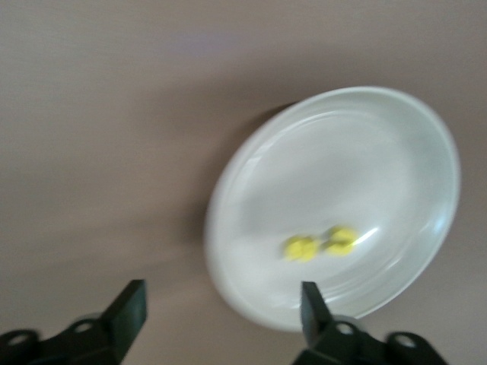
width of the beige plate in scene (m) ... 0.218
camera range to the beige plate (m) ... 0.211
